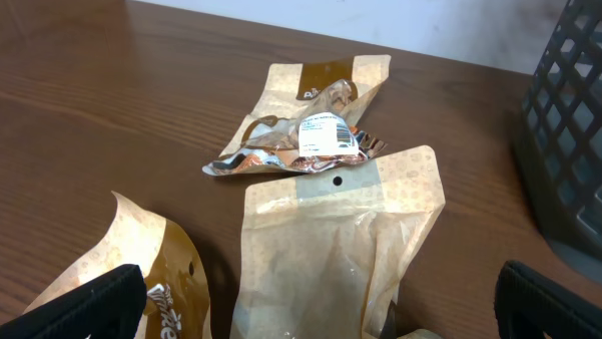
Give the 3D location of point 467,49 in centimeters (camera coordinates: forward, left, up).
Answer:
(52.2, -26.8, 19.3)

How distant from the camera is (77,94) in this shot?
381mm

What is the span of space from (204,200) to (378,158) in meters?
0.148

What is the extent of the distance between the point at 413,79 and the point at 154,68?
0.363 meters

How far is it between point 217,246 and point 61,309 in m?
0.186

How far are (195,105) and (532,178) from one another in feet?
1.177

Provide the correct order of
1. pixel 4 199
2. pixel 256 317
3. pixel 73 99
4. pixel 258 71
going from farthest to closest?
1. pixel 258 71
2. pixel 73 99
3. pixel 4 199
4. pixel 256 317

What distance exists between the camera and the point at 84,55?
0.452m

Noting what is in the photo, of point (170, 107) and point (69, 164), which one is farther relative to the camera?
point (170, 107)

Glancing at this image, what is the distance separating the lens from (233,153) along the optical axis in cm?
29.9

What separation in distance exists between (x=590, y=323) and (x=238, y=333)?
6.37 inches

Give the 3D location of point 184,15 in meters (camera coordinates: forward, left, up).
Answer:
(0.591, 0.213, 0.282)

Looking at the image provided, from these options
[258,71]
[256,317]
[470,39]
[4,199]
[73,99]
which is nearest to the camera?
[256,317]

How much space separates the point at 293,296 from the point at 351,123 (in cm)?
20.6

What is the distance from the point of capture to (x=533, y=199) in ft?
0.973

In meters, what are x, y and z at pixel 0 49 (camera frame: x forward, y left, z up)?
(0.447, 0.419, 0.167)

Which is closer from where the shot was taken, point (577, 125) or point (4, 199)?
point (577, 125)

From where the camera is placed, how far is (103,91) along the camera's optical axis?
1.280 feet

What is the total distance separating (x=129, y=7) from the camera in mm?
601

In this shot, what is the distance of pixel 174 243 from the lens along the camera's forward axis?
0.193m

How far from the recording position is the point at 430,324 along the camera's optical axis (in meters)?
0.215

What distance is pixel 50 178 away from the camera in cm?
28.4
